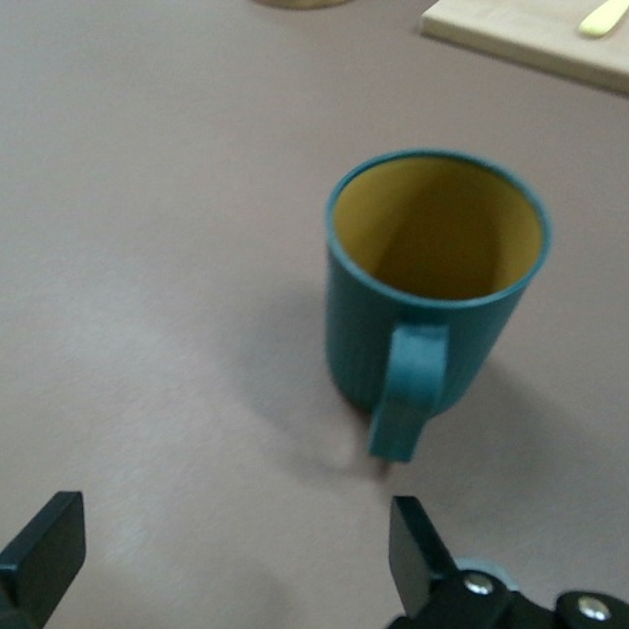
Q1. How much lateral travel brings the tool tip in line with the cup at pixel (435, 287)?
A1. Around 94 millimetres right.

Q2. How far is the cup at pixel (435, 287) in front of your fingers, counting only the gripper's forward direction?
A2. Looks like 108 millimetres.

